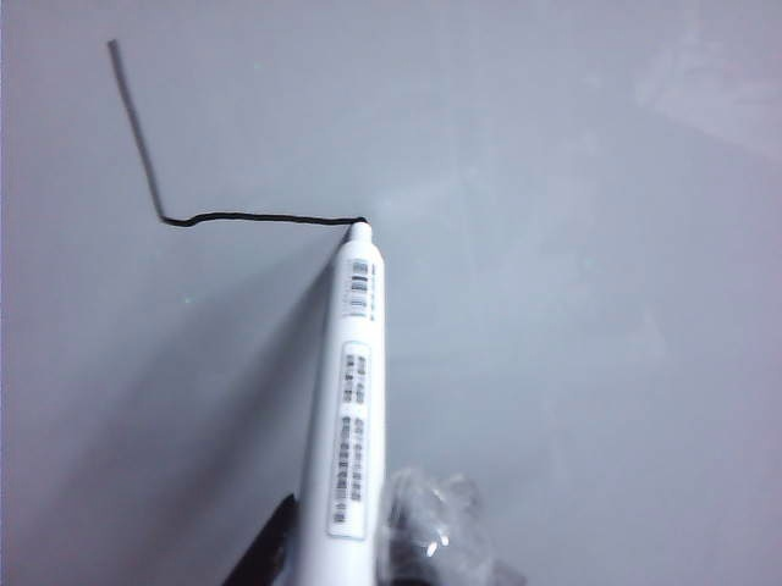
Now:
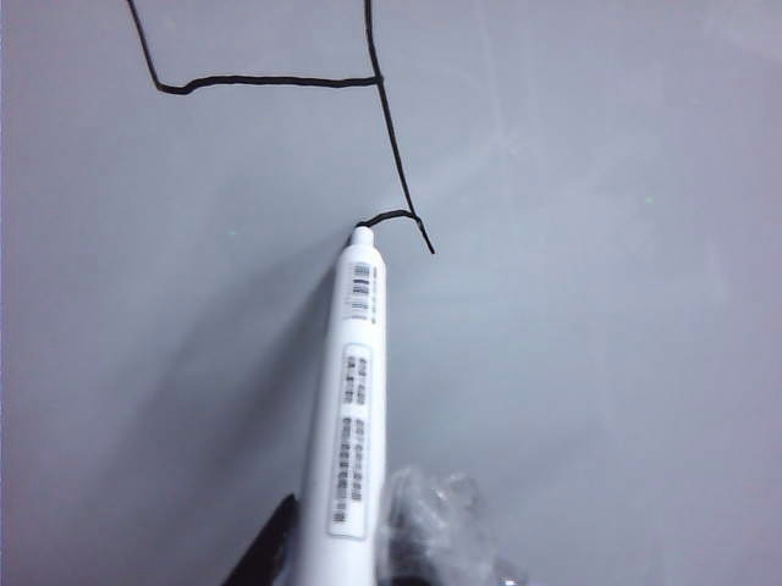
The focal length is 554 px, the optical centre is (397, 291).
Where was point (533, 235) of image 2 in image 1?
[503, 346]
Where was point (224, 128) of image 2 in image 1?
[224, 257]
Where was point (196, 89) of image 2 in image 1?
[199, 223]
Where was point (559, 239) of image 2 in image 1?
[526, 350]
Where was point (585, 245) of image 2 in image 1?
[549, 355]
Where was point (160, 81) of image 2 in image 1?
[165, 215]
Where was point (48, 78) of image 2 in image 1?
[56, 213]
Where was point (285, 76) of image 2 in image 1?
[284, 215]
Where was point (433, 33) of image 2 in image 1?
[416, 185]
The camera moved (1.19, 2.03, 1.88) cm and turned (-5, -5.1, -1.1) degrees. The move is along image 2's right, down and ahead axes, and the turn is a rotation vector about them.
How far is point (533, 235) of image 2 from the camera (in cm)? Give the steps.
Match in image 1: (503, 346)
Lens distortion: small
Corrected for the turn = (503, 346) rotated by (5, 5.1, 1.1) degrees = (554, 301)
Disparity in y = 301 - 235 = 66 px
Pixels from centre = 301 - 291 = 10 px
Depth = (focal length × move down - pixels from centre × move ahead) / disparity = (554 × 2.03 - 10 × 1.88) / 66 = (1124.62 - 18.8) / 66 = 1105.82 / 66 = 16.8 cm
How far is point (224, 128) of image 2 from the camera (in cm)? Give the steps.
Match in image 1: (224, 257)
Lens distortion: small
Corrected for the turn = (224, 257) rotated by (5, 5.1, 1.1) degrees = (277, 207)
Disparity in y = 207 - 128 = 79 px
Pixels from centre = 207 - 291 = -84 px
Depth = (focal length × move down - pixels from centre × move ahead) / disparity = (554 × 2.03 - (-84) × 1.88) / 79 = (1124.62 - (-157.92)) / 79 = 1282.54 / 79 = 16.2 cm
